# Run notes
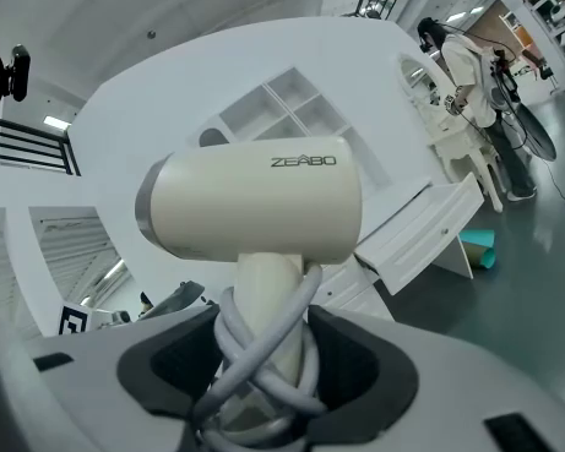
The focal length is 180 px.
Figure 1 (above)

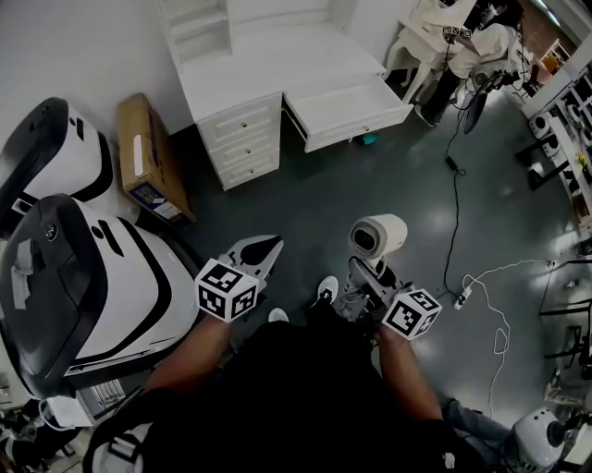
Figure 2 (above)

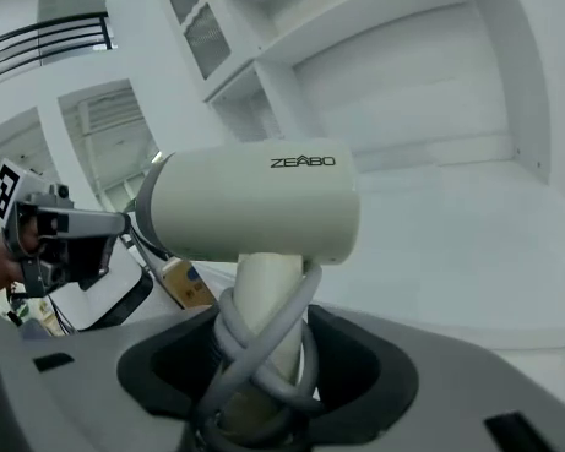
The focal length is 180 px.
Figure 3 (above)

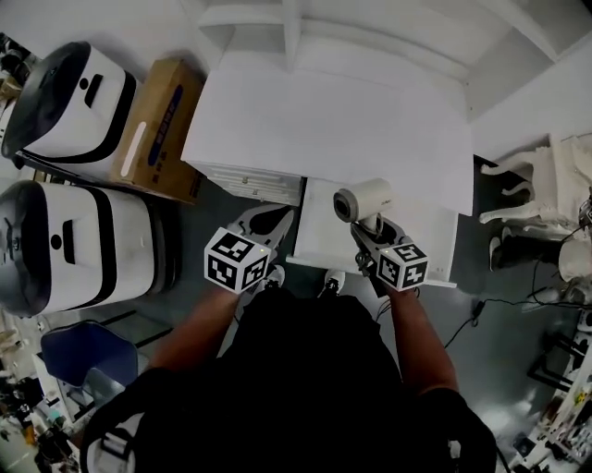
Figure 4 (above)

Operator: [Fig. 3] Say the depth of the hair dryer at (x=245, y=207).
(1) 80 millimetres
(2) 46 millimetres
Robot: 1
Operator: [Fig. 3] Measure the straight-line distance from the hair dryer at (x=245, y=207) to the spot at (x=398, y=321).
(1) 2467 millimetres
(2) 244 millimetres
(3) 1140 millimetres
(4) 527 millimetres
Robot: 2
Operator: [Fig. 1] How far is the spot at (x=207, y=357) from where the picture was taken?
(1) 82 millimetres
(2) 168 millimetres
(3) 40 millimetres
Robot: 1
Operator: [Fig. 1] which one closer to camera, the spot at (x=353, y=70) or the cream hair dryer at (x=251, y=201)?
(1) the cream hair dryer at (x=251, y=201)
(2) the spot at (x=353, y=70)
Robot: 1
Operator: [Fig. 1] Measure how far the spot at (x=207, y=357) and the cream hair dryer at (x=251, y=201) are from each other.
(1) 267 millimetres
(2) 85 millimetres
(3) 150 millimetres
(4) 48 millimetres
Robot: 2
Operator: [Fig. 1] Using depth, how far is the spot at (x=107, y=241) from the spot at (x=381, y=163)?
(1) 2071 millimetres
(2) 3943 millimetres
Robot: 2
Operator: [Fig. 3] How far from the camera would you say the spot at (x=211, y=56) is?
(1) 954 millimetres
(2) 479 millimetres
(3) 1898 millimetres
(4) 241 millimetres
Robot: 2
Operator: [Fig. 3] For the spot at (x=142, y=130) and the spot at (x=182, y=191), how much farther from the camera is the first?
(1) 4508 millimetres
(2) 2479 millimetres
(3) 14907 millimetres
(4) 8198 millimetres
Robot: 2
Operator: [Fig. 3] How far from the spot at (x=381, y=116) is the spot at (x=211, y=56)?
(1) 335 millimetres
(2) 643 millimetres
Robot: 2
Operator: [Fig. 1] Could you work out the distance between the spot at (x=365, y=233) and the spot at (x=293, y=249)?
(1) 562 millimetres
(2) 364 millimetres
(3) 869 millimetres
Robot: 3
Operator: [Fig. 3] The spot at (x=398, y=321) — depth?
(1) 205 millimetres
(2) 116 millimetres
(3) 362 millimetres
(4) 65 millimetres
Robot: 1
